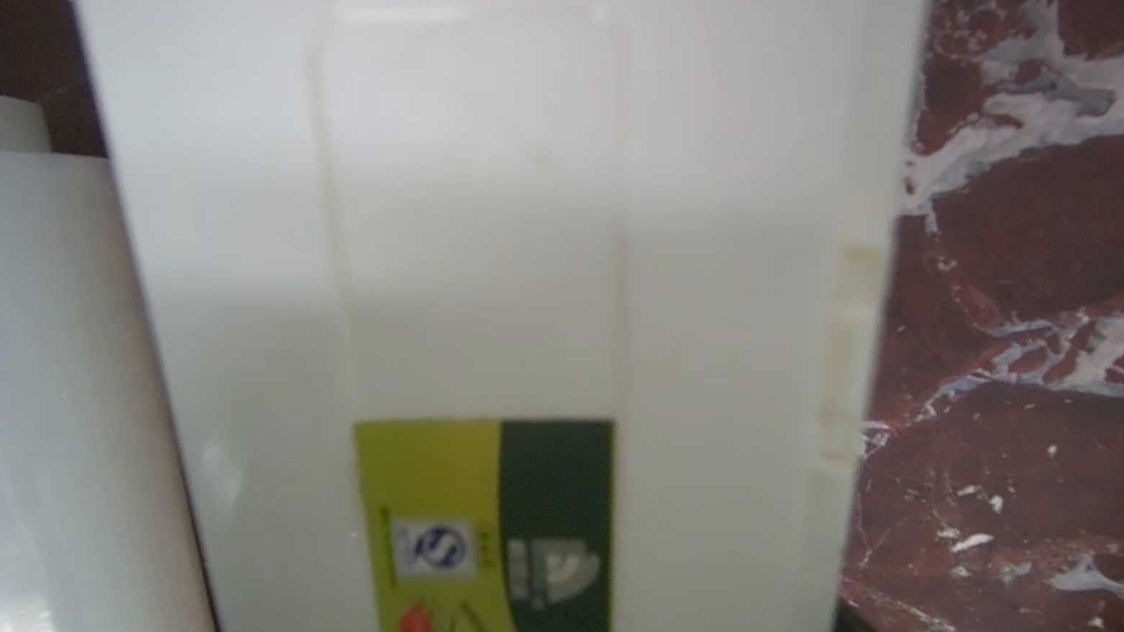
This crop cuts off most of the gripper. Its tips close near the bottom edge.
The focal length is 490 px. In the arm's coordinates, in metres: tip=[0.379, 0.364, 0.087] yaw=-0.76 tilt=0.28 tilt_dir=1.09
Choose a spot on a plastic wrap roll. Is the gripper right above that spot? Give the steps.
Plastic wrap roll: at (42, 604)
Spot straight below the gripper: (574, 453)
Offset right in the image ≈ -0.140 m
Offset up in the image ≈ -0.024 m
Image right, in the arm's axes = (cos(yaw), sin(yaw)) = (cos(-0.76), sin(-0.76)) = (0.725, -0.689)
Image up, in the arm's axes = (-sin(yaw), cos(yaw)) = (0.689, 0.725)
Move = offset right × image right + offset up × image up = -0.140 × (0.725, -0.689) + (-0.024) × (0.689, 0.725) = (-0.118, 0.079) m
Target = tip + move = (0.379, 0.364) + (-0.118, 0.079) = (0.261, 0.443) m
Length of the move = √((-0.118)² + 0.079²) = 0.142 m
Lined up (within 0.02 m)? 0.142 ≥ 0.02, so no
